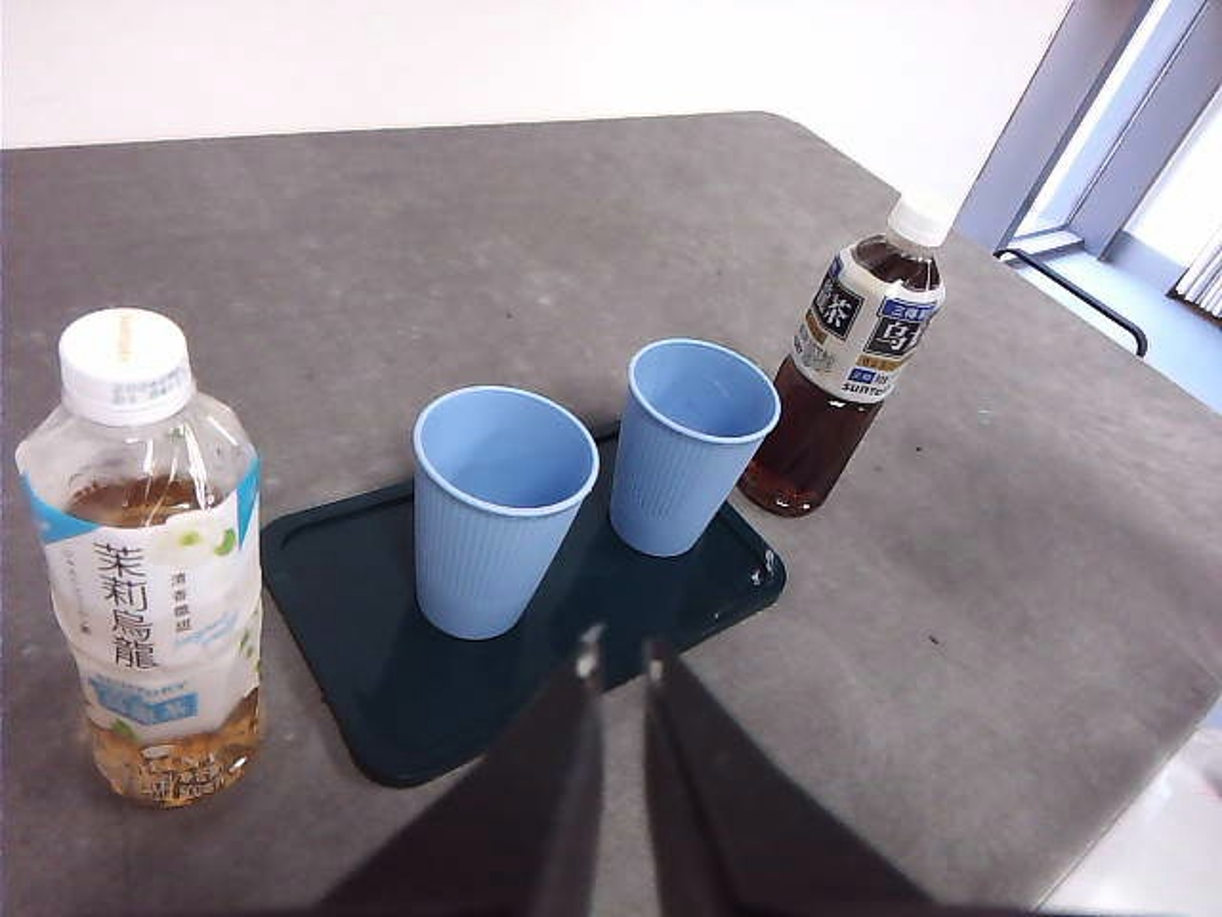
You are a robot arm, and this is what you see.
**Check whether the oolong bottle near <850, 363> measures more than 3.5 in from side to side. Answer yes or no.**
No.

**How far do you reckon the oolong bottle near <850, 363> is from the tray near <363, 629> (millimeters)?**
286 mm.

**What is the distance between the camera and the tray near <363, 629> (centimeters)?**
42.4 cm.

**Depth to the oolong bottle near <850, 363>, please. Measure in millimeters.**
466 mm.

